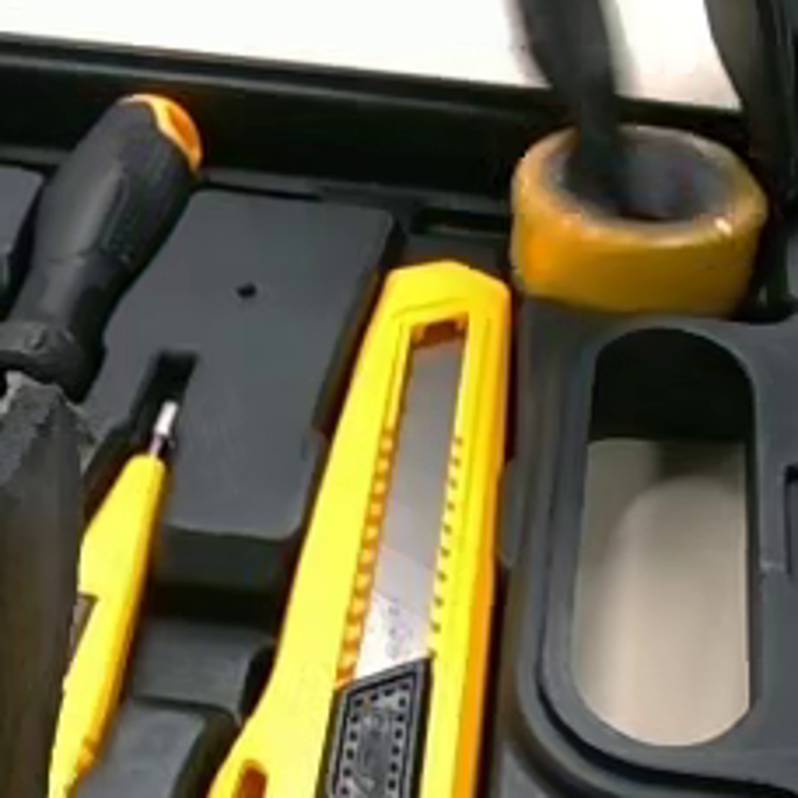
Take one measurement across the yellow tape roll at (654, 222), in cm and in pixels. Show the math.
Real size ≈ 4.5 cm
Endpoints: (512, 222), (764, 222)
Apparent size = 764 - 512 = 252 px
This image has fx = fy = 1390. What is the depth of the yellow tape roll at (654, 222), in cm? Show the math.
Distance from the camera = focal length × real size / apparent size = 1390 × 4.5 / 252 = 24.8 cm
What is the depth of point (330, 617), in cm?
19.2
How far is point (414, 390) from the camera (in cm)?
23.2
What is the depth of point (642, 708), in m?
0.195
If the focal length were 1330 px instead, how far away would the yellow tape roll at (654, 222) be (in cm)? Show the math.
Distance from the camera = focal length × real size / apparent size = 1330 × 4.5 / 252 = 23.8 cm
